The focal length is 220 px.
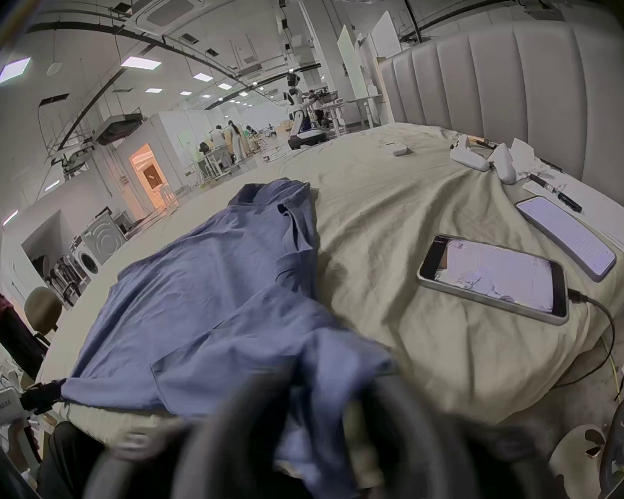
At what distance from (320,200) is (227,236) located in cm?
18.7

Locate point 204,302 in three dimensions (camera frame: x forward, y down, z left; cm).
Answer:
(25.9, 6.7, 14.3)

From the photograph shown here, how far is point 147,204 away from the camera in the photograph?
6.116 m

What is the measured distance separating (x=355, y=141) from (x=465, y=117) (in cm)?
42.8

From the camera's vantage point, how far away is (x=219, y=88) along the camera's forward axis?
559.7 cm

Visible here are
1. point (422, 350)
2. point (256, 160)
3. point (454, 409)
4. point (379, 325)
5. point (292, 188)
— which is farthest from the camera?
point (256, 160)

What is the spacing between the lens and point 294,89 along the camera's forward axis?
3.223 meters

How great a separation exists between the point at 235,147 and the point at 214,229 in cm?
692.7

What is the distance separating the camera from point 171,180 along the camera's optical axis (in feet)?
20.048

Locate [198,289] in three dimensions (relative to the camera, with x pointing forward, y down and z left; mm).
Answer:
(288, 55, 168)

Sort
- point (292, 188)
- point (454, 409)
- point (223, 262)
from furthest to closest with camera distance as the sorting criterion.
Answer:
point (292, 188) → point (223, 262) → point (454, 409)

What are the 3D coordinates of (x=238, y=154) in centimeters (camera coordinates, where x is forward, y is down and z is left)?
(623.8, -301.5, 232.6)

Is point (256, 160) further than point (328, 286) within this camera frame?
Yes

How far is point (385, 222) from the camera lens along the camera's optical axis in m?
0.273

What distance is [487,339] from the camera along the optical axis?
116mm

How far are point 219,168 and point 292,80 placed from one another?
3.223 m

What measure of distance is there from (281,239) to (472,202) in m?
0.288

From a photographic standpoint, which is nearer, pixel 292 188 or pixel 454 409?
pixel 454 409

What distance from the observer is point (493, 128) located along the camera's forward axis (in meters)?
0.388

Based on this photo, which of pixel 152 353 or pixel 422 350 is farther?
pixel 152 353

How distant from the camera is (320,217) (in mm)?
342

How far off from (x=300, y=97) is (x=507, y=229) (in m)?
4.146

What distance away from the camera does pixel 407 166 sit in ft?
1.363
